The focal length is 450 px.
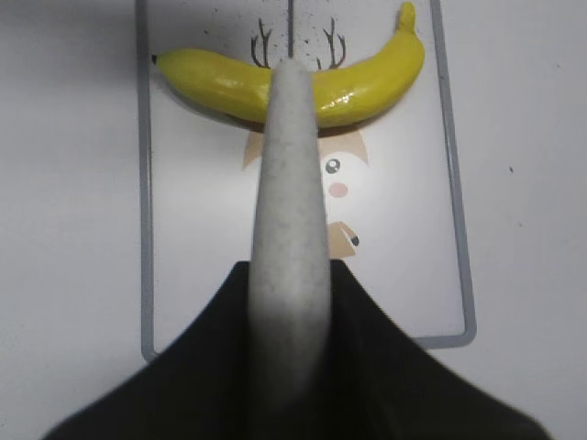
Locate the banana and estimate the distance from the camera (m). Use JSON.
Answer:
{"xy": [337, 99], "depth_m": 0.291}

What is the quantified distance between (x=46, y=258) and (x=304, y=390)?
275 millimetres

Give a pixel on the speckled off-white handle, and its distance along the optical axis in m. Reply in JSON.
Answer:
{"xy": [291, 229], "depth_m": 0.095}

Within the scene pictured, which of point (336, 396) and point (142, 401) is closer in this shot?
point (142, 401)

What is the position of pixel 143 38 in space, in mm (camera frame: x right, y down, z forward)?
(-109, -118, 326)

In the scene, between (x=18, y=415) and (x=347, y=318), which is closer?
(x=347, y=318)

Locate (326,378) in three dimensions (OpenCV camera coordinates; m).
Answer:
(0.006, 0.034, 0.087)

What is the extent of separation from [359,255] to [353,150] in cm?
7.3

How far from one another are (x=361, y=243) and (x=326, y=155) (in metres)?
0.066

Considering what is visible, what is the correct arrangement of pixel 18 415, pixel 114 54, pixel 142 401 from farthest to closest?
pixel 114 54 > pixel 18 415 > pixel 142 401

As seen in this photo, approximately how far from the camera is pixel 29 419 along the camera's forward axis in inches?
11.27

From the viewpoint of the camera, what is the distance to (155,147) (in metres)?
0.313

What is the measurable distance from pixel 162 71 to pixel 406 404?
0.281 meters

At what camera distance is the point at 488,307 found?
30.8cm

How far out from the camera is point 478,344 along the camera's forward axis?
11.98 inches

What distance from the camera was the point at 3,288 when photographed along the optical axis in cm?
29.8

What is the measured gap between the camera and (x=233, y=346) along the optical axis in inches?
3.14

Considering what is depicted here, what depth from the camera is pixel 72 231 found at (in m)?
0.306

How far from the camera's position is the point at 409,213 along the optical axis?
312 mm
